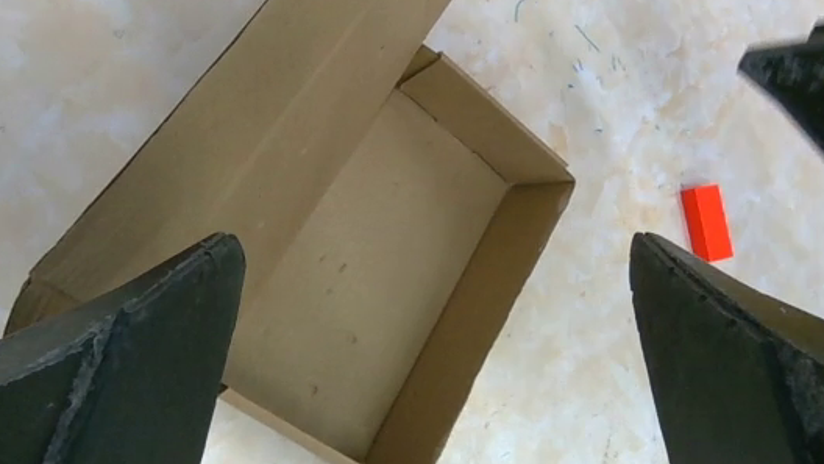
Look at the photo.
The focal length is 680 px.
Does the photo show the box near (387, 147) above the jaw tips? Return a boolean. True.
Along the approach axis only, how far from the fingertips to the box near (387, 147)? That'd be 15.6 centimeters.
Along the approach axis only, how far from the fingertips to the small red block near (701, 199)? That'd be 19.3 centimeters.
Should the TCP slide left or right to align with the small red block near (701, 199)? My answer: right.
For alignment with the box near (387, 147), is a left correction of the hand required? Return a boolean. True
